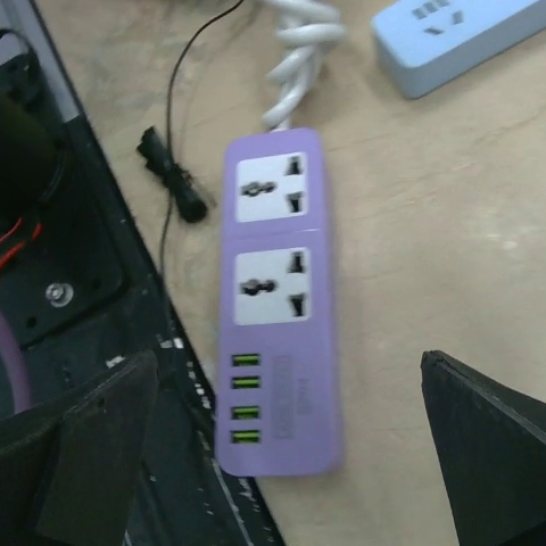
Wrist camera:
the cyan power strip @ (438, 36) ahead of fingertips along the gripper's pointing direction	176 millimetres
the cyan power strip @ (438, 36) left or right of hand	right
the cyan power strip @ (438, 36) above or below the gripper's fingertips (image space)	above
